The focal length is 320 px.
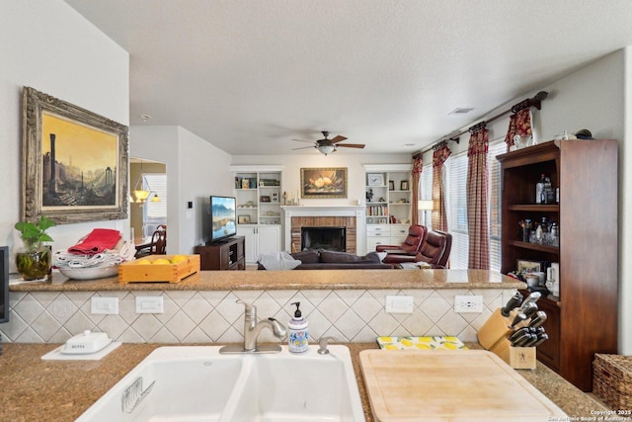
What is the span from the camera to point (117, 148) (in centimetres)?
227

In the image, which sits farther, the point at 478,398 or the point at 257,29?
the point at 257,29

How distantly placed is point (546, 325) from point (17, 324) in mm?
3463

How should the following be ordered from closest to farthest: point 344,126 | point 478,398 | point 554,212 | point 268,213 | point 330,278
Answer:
point 478,398, point 330,278, point 554,212, point 344,126, point 268,213

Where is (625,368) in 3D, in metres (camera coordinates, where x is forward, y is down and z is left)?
(2.16, 1.07, -2.11)

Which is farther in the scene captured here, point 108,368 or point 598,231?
point 598,231

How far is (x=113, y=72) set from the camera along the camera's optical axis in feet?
7.47

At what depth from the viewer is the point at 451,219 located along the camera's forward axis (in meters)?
5.50

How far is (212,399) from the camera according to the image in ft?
4.08

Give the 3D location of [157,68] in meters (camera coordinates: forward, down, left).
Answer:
(2.72, -1.22, 1.36)

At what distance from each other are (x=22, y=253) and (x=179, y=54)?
5.82ft

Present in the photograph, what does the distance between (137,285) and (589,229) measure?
3.02 metres

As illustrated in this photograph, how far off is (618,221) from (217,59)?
3373 mm

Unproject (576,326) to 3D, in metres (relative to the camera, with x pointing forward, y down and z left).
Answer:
(2.39, 0.87, -1.97)

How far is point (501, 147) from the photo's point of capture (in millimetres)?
3996

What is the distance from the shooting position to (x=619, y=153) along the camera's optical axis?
2387 millimetres

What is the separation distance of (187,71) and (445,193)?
177 inches

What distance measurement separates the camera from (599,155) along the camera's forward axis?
2.38 m

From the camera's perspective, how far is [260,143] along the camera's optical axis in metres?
6.07

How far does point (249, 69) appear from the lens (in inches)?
109

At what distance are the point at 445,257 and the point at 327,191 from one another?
3.34 meters

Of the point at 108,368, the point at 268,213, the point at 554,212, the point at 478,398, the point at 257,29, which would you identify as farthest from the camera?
the point at 268,213
